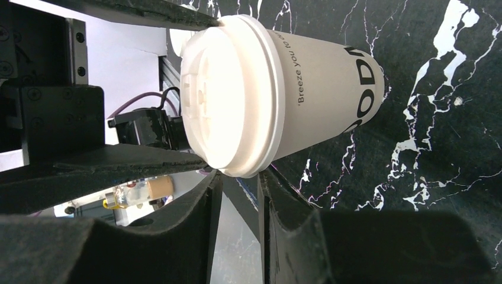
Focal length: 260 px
Input: How far should the hand move laterally to line up with the takeout coffee cup seen at column 319, row 83? In centimetres, please. No need to be exact.
Output: Right 4 cm.
Input: If the hand keeps moving straight where it points, how far until the fingertips are level with the takeout coffee cup seen at column 319, row 83? In centimetres, please. No need to be exact.
Output: 3 cm.
